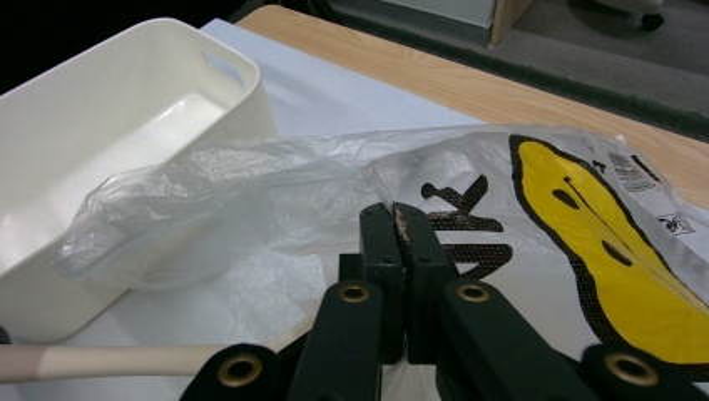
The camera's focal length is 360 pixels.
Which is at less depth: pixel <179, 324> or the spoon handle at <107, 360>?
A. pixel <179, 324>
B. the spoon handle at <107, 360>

B.

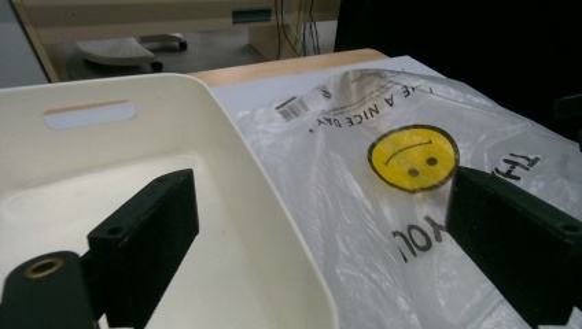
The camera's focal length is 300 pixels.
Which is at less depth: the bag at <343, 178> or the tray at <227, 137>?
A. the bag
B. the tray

B.

